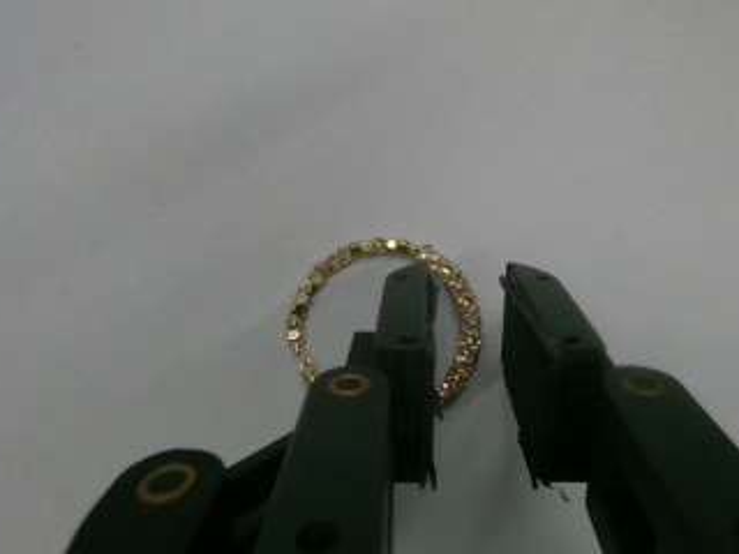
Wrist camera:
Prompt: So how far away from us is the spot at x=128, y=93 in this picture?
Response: 0.14 m

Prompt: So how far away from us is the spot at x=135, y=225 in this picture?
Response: 0.13 m

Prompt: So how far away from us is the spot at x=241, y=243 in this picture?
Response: 0.13 m

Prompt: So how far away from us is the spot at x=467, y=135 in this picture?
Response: 0.13 m

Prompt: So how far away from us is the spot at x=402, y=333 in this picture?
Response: 0.08 m

